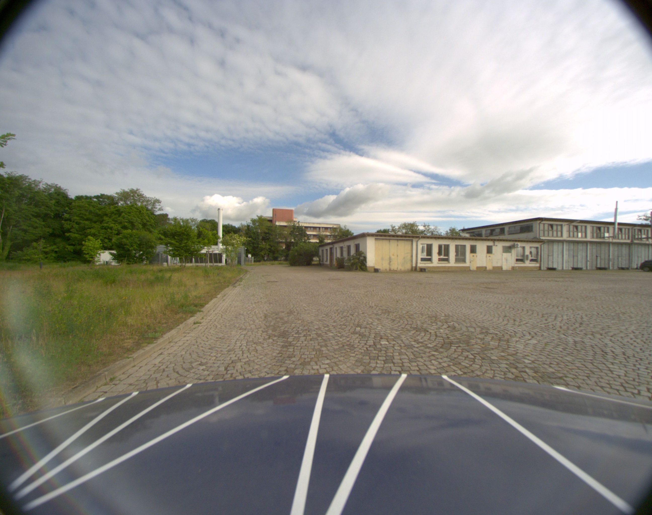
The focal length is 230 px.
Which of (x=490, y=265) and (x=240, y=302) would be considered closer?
(x=240, y=302)

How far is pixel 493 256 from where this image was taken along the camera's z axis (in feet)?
97.0

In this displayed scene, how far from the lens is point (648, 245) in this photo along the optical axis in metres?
38.5

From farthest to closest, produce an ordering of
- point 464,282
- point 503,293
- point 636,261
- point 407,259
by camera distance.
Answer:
point 636,261
point 407,259
point 464,282
point 503,293

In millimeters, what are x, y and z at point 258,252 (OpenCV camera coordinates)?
(-20857, -2183, 69069)

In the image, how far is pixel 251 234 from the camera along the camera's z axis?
6641 centimetres

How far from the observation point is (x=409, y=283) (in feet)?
47.5

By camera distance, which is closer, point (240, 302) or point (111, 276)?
point (240, 302)

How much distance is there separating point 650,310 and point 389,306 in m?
7.67

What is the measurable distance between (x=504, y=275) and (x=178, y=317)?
27.5 m

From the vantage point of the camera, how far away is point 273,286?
43.9 ft

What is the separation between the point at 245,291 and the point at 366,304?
21.8 ft

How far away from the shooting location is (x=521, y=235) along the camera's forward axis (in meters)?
34.2

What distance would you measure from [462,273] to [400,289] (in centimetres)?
1614

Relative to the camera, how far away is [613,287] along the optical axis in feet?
43.8

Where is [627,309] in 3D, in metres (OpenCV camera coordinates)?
(9.27, 1.53, 7.06)

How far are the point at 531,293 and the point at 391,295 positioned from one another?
654 cm

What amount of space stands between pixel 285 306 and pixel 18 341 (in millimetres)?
5591

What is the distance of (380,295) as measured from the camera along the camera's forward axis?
988 cm

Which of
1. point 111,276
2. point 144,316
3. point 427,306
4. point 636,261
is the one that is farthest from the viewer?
point 636,261

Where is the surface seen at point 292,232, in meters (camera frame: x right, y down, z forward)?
(-11.43, -9.07, 74.34)

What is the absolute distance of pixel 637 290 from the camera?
11.8 metres

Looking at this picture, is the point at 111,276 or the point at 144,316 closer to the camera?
the point at 144,316
